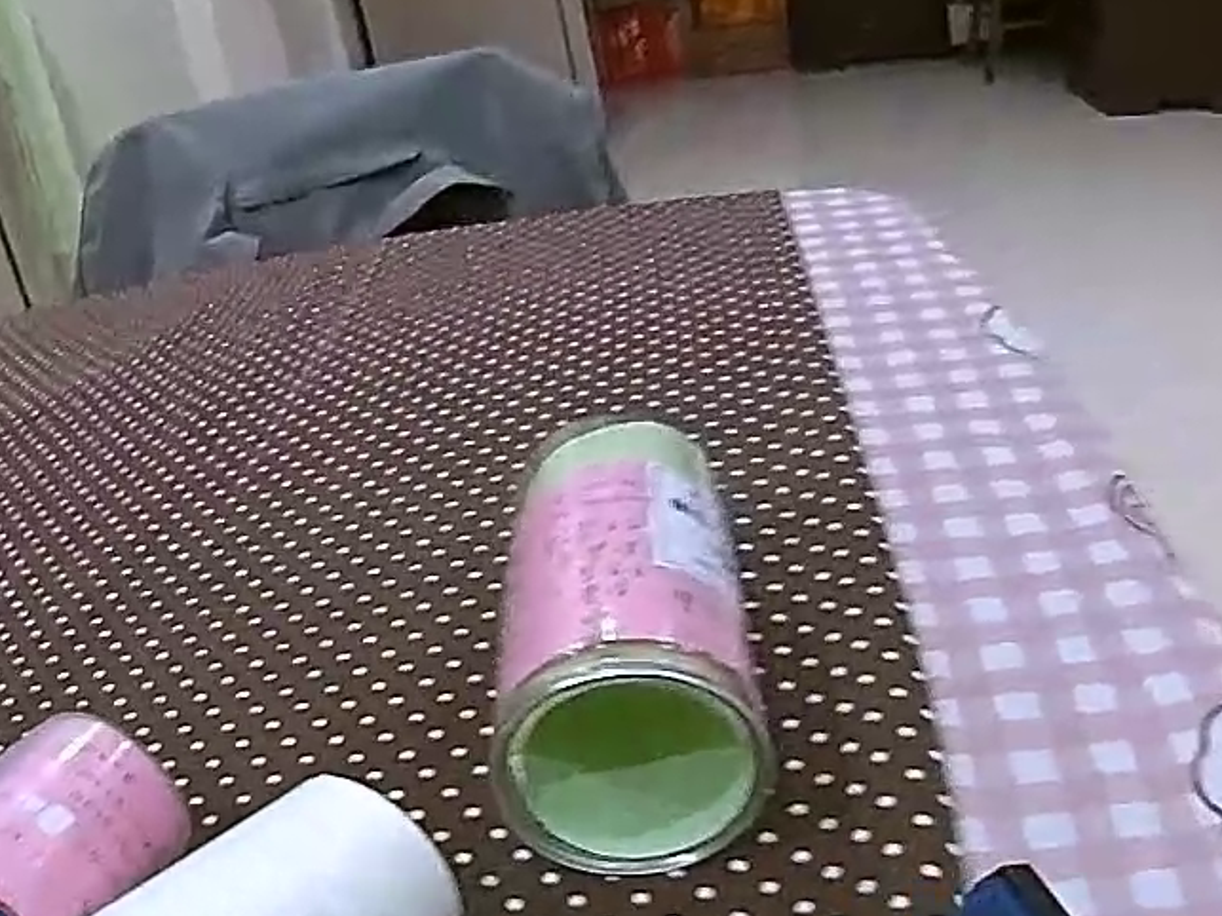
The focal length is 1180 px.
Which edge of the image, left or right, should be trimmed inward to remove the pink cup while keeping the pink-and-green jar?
Left
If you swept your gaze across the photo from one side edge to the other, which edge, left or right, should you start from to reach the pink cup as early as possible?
Left
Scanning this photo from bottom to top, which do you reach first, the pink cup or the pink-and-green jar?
The pink cup
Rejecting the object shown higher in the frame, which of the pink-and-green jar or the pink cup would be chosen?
The pink cup
